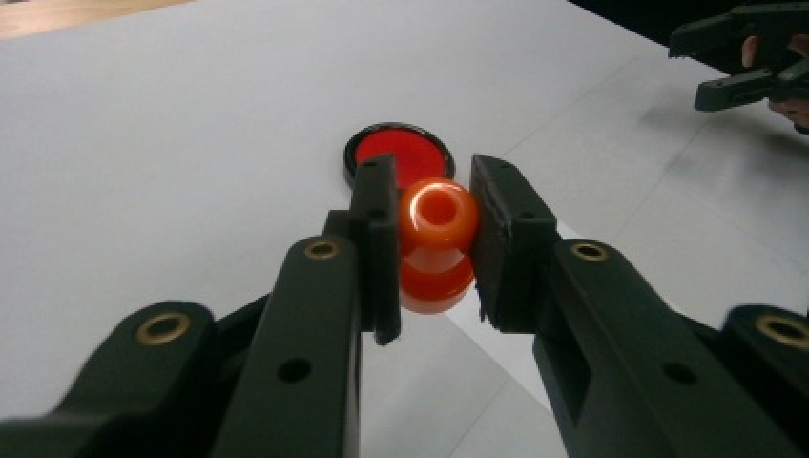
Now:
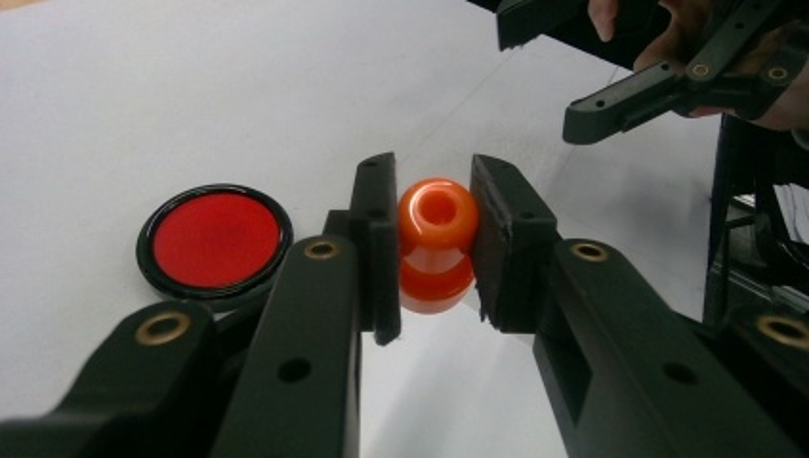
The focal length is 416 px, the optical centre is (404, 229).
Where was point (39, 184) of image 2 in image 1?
[269, 109]
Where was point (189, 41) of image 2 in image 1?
[363, 23]
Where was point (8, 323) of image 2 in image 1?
[261, 193]
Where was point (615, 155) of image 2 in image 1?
[730, 153]
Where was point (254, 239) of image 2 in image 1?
[427, 164]
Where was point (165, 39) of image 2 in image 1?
[345, 20]
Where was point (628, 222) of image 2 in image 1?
[740, 207]
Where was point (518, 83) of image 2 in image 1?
[637, 83]
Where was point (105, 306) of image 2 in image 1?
[320, 194]
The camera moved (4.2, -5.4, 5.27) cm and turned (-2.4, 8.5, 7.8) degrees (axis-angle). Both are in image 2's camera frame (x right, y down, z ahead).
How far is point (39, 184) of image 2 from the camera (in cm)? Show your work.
Match in image 1: (269, 109)
Lens distortion: small
With the camera's turn undone = (269, 109) rotated by (2.4, -8.5, -7.8) degrees = (177, 107)
Disparity in x = 177 − 39 = 138 px
Pixels from centre = 177 − 404 = -227 px
Depth = (focal length × move right − pixels from centre × move ahead) / disparity = (416 × 4.2 − (-227) × 5.27) / 138 = (1747.2 − (-1196.29)) / 138 = 2943.49 / 138 = 21.3 cm
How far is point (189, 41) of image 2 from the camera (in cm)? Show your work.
Match in image 1: (363, 23)
Lens distortion: small
With the camera's turn undone = (363, 23) rotated by (2.4, -8.5, -7.8) degrees = (267, 6)
Disparity in x = 267 − 189 = 78 px
Pixels from centre = 267 − 404 = -137 px
Depth = (focal length × move right − pixels from centre × move ahead) / disparity = (416 × 4.2 − (-137) × 5.27) / 78 = (1747.2 − (-721.99)) / 78 = 2469.19 / 78 = 31.7 cm
